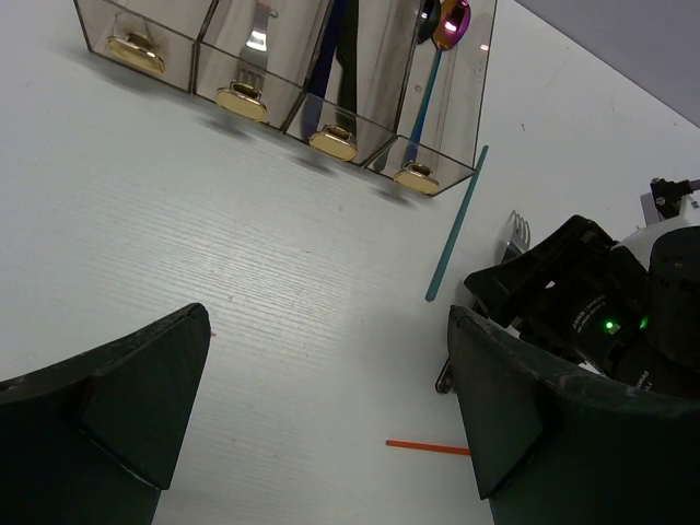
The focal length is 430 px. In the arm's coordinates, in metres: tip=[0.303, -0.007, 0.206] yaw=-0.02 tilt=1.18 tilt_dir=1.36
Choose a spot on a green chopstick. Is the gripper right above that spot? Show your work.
Green chopstick: pixel (454, 230)
Where the gripper would land: (229, 348)
Gap right in the image ≈ 0.209 m
Gap up in the image ≈ 0.120 m
Image right, in the arm's axes = (cos(yaw), sin(yaw)) = (cos(-0.02), sin(-0.02)) = (1.000, -0.020)
Image up, in the arm's axes = (-sin(yaw), cos(yaw)) = (0.020, 1.000)
Move = gap right × image right + gap up × image up = 0.209 × (1.000, -0.020) + 0.120 × (0.020, 1.000) = (0.211, 0.116) m
New position = tip + move = (0.303, -0.007) + (0.211, 0.116) = (0.514, 0.109) m
Distance to move = √(0.211² + 0.116²) = 0.241 m
Lined up (within 0.02 m)? 0.241 ≥ 0.02, so no
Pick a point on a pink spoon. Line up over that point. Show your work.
Pink spoon: pixel (454, 20)
Where the gripper would land: (229, 348)
Gap right in the image ≈ 0.203 m
Gap up in the image ≈ 0.345 m
Image right, in the arm's axes = (cos(yaw), sin(yaw)) = (cos(-0.02), sin(-0.02)) = (1.000, -0.020)
Image up, in the arm's axes = (-sin(yaw), cos(yaw)) = (0.020, 1.000)
Move = gap right × image right + gap up × image up = 0.203 × (1.000, -0.020) + 0.345 × (0.020, 1.000) = (0.210, 0.341) m
New position = tip + move = (0.303, -0.007) + (0.210, 0.341) = (0.513, 0.334) m
Distance to move = √(0.210² + 0.341²) = 0.400 m
Lined up before the move (within 0.02 m)? 0.400 ≥ 0.02, so no
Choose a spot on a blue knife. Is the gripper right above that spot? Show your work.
Blue knife: pixel (334, 44)
Where the gripper would land: (229, 348)
Gap right in the image ≈ 0.075 m
Gap up in the image ≈ 0.287 m
Image right, in the arm's axes = (cos(yaw), sin(yaw)) = (cos(-0.02), sin(-0.02)) = (1.000, -0.020)
Image up, in the arm's axes = (-sin(yaw), cos(yaw)) = (0.020, 1.000)
Move = gap right × image right + gap up × image up = 0.075 × (1.000, -0.020) + 0.287 × (0.020, 1.000) = (0.081, 0.285) m
New position = tip + move = (0.303, -0.007) + (0.081, 0.285) = (0.384, 0.278) m
Distance to move = √(0.081² + 0.285²) = 0.296 m
Lined up (within 0.02 m)? 0.296 ≥ 0.02, so no
